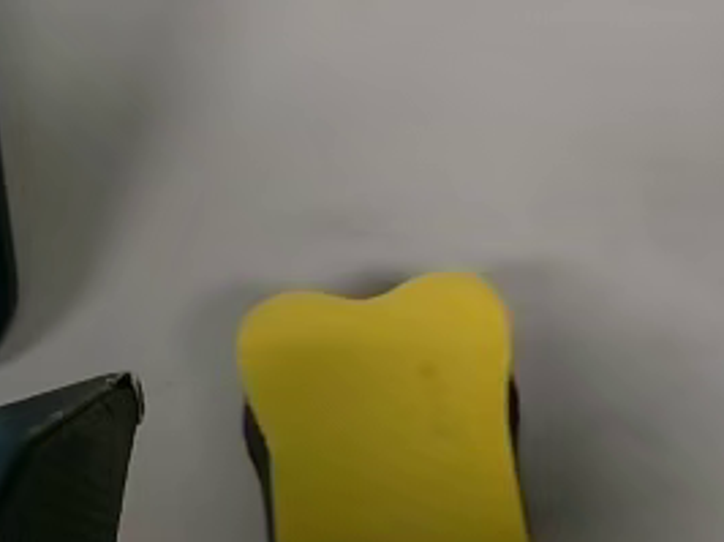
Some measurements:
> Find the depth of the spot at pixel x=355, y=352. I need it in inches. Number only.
5.2
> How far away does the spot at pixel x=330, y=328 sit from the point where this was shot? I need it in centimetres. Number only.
13.3
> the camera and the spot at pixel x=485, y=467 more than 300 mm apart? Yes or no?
No
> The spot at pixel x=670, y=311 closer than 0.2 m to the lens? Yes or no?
Yes
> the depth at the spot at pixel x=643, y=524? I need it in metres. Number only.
0.133
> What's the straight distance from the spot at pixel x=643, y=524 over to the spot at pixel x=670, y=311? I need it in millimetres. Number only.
30
